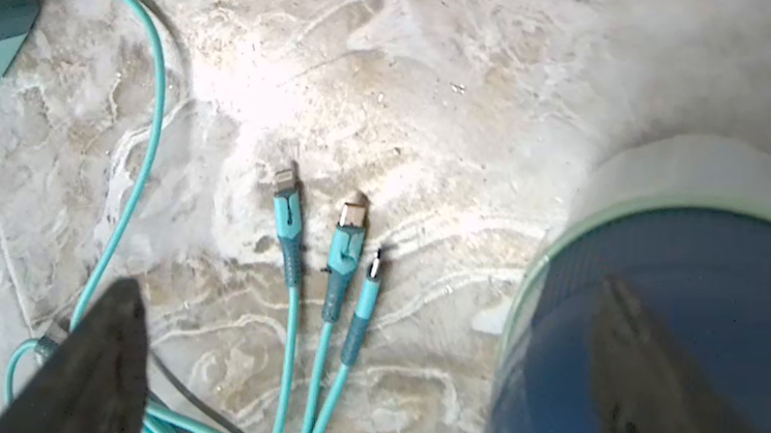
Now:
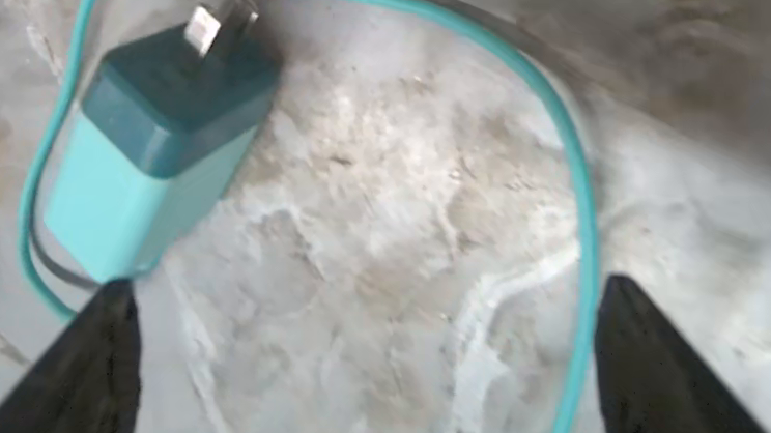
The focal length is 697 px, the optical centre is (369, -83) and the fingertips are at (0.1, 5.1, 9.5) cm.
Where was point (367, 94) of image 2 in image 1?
[82, 26]
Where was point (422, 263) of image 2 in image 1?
[99, 123]
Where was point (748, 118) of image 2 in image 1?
[240, 61]
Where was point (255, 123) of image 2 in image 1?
[21, 34]
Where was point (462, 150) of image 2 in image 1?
[122, 63]
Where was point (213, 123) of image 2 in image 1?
out of view
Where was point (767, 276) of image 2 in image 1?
[241, 140]
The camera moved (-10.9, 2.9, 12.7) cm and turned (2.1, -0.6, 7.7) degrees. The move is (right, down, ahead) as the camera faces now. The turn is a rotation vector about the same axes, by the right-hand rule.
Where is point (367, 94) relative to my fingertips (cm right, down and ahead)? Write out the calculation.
In image 1: (82, 26)
Lens distortion: small
Corrected for the turn = (82, 26) rotated by (-2.1, 0.6, -7.7) degrees = (107, 89)
Disparity in x = 107 - 367 = -260 px
Pixels from centre = 107 - 369 = -262 px
Depth = (focal length * move right - pixels from centre * move ahead) / disparity = (697 * (-10.9) - (-262) * 12.7) / (-260) = (-7597.3 - (-3327.4)) / (-260) = -4269.9 / (-260) = 16.4 cm
Right of the camera ~ -0.1 cm
Down from the camera ~ 3.9 cm
Offset = (right, down, depth) - fingertips = (-0.1, 3.9, 16.4) - (0.1, 5.1, 9.5) = (-0.2, -1.2, 6.9) cm
Between the fingers? no
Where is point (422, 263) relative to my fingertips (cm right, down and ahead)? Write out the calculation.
In image 1: (99, 123)
Lens distortion: small
Corrected for the turn = (99, 123) rotated by (-2.1, 0.6, -7.7) degrees = (136, 185)
Disparity in x = 136 - 422 = -286 px
Pixels from centre = 136 - 369 = -233 px
Depth = (focal length * move right - pixels from centre * move ahead) / disparity = (697 * (-10.9) - (-233) * 12.7) / (-286) = (-7597.3 - (-2959.1)) / (-286) = -4638.2 / (-286) = 16.2 cm
Right of the camera ~ 1.2 cm
Down from the camera ~ 7.5 cm
Offset = (right, down, depth) - fingertips = (1.2, 7.5, 16.2) - (0.1, 5.1, 9.5) = (1.1, 2.4, 6.7) cm
Between the fingers? no
